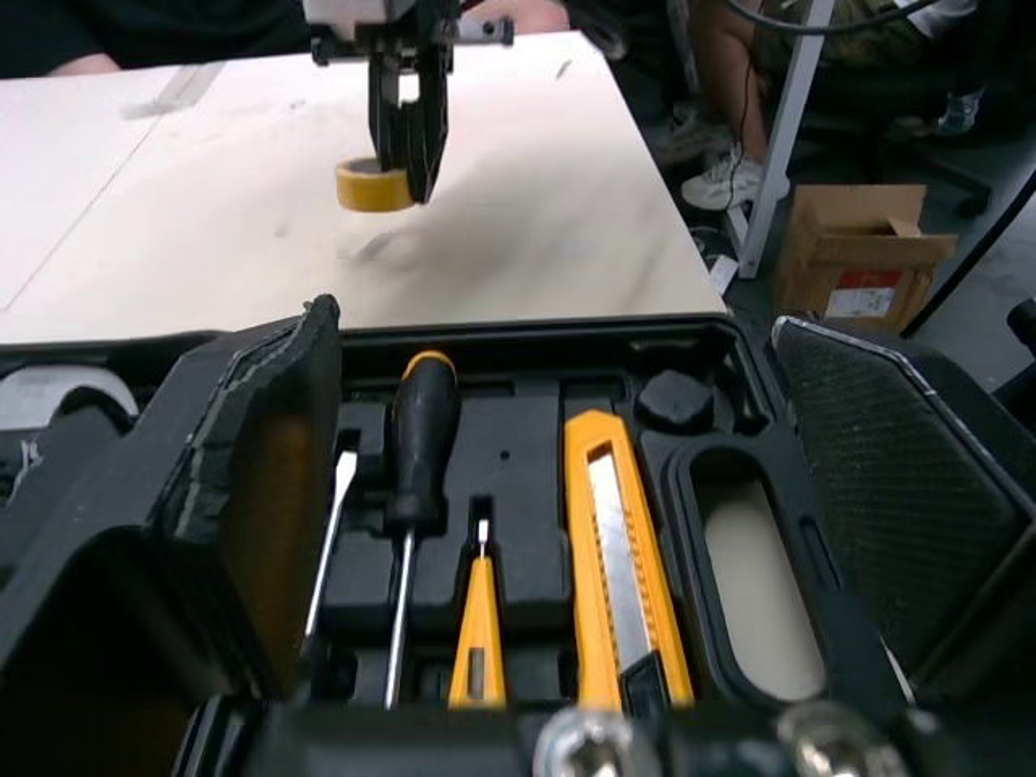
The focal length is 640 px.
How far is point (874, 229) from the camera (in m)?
1.27
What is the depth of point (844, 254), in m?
1.19
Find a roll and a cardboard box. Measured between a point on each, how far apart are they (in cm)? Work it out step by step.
Roll: at (376, 183), depth ≈ 31.3 cm
Cardboard box: at (865, 253), depth ≈ 118.4 cm
Offset in the image plane ≈ 73.5 cm
Depth offset = 118.4 − 31.3 = 87.1 cm
Total distance = √(offset in the image plane² + depth offset²) = √(73.5² + 87.1²) = 114.0 cm
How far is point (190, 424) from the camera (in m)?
0.06
